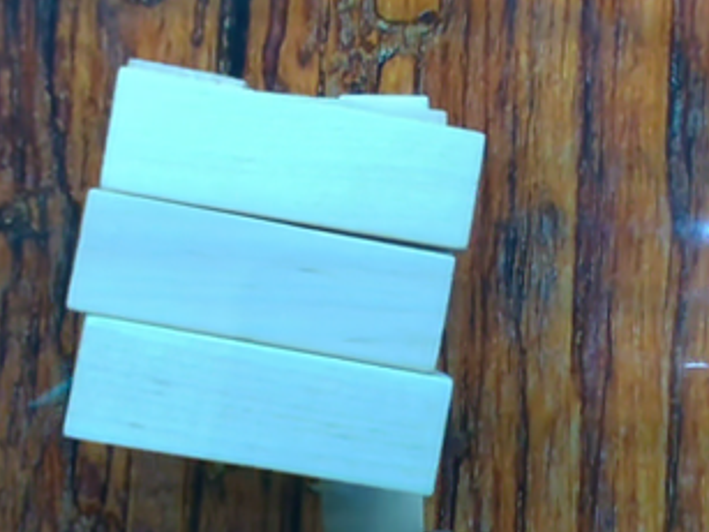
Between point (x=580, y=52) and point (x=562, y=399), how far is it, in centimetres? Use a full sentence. The actual distance between point (x=562, y=399) and point (x=580, y=52) is close to 10.2 centimeters.
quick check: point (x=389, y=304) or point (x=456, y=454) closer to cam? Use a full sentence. Between point (x=456, y=454) and point (x=389, y=304), the nearer to the camera turns out to be point (x=389, y=304).
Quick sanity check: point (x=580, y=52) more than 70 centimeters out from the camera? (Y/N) N
